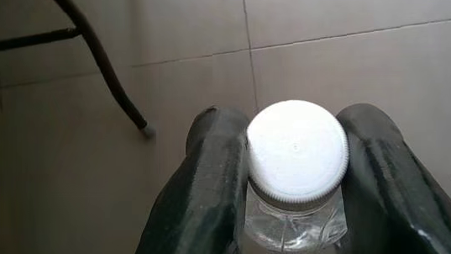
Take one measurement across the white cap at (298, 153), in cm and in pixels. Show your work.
True span ~ 2.8 cm
Edges: (294, 100), (302, 203)
Apparent span = sqrt((302 - 294)**2 + (203 - 100)**2) = 103 px
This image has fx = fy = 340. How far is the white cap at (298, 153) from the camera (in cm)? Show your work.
Depth = focal length * true span / apparent span = 340 * 2.8 / 103 = 9.2 cm
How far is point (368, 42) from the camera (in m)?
0.670
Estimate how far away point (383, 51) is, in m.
0.666
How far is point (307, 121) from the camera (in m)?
0.089
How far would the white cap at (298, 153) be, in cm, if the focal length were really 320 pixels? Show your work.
Depth = focal length * true span / apparent span = 320 * 2.8 / 103 = 8.7 cm
